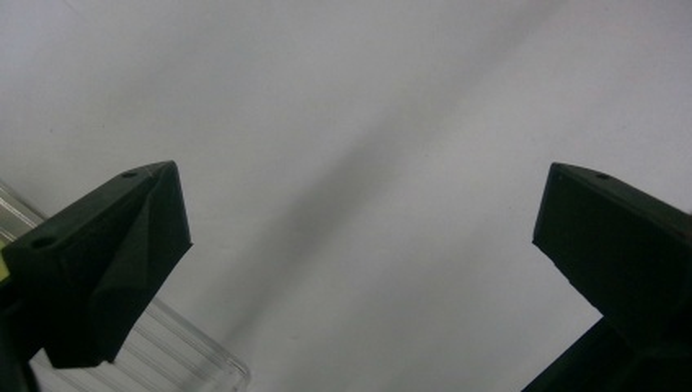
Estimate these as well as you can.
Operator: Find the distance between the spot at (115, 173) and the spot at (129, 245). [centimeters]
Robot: 10.8
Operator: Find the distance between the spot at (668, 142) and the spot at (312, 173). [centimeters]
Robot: 17.7
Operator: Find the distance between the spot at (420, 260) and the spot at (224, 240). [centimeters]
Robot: 9.4
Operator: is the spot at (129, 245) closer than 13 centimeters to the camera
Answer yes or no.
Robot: yes
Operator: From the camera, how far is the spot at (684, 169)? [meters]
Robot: 0.178
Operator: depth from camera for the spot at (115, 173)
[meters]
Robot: 0.155
